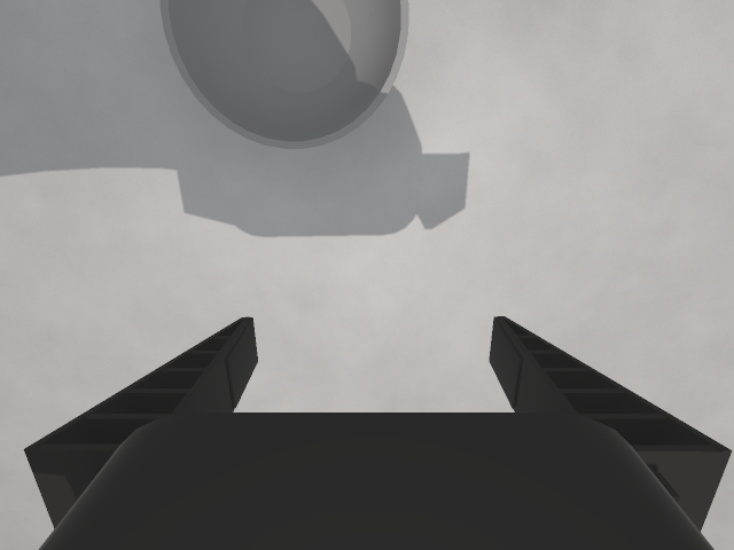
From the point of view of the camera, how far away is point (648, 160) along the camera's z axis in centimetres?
20.4

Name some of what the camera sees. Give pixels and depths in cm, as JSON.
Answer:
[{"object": "bowl", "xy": [288, 63], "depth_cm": 18.2}]

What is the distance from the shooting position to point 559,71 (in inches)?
7.42

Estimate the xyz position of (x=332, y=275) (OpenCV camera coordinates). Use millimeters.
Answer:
(-19, 0, 226)

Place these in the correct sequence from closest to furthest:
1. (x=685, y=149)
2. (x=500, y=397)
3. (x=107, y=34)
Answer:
(x=107, y=34), (x=685, y=149), (x=500, y=397)

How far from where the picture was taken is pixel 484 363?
0.819 feet

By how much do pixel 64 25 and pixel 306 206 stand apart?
13.0cm

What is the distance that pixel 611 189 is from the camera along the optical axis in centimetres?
21.0

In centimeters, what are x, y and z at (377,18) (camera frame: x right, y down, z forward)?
(0.4, -10.5, 16.7)

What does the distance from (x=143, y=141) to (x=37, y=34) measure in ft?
0.19

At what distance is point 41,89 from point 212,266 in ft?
0.36

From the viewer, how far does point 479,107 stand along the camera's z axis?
0.19 metres

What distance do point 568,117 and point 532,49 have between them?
0.118 ft

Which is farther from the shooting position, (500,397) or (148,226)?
(500,397)

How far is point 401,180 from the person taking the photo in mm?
207

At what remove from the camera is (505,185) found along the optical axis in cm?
20.8

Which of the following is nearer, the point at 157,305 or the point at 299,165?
the point at 299,165

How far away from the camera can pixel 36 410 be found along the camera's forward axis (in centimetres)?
25.9
